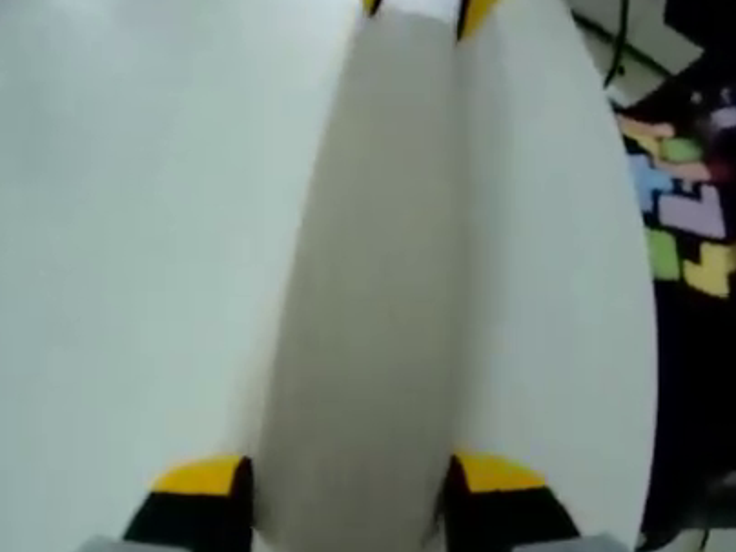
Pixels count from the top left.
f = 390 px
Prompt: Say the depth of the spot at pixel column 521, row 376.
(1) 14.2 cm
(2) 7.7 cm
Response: (1)

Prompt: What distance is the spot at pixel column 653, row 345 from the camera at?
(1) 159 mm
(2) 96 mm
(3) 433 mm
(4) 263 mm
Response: (1)

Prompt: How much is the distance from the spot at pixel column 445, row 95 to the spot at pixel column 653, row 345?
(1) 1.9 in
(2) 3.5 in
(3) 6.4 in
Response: (3)

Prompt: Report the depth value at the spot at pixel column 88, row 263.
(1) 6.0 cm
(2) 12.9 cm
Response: (2)

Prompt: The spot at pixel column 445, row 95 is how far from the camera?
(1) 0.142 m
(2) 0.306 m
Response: (1)

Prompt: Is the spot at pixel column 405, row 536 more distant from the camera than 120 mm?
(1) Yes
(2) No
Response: (2)

